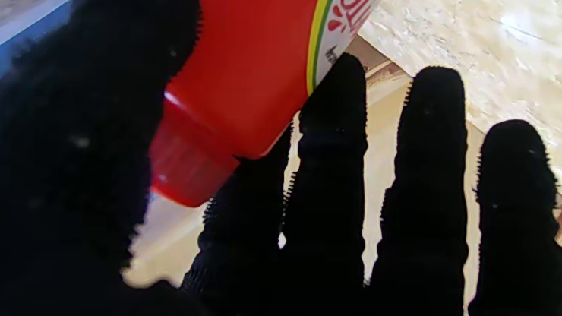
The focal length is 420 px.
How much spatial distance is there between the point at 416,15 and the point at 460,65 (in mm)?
63

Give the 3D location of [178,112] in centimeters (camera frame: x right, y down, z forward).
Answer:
(-2.3, -1.0, 9.4)

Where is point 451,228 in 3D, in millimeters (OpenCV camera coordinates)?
(46, 19, 110)

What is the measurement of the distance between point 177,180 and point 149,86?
3.9 centimetres

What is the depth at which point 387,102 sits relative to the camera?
1.713 feet

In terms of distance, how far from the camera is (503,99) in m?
0.35

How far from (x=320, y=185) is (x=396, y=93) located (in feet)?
1.42

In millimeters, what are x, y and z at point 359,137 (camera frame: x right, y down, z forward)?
(24, -7, 125)

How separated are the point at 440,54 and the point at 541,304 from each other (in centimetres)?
33.9

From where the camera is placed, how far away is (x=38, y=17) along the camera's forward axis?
2.475ft

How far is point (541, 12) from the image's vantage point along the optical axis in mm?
250

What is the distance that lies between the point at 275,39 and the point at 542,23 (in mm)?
239

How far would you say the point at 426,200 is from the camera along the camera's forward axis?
0.11 m

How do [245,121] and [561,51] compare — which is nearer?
[245,121]

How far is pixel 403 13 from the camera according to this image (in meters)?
0.40

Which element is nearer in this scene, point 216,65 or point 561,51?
point 216,65

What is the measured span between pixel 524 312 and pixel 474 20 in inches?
10.85

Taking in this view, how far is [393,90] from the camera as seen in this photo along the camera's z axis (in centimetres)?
52.2

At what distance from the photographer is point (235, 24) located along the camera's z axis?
93mm

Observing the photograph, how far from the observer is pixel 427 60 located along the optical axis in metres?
0.43
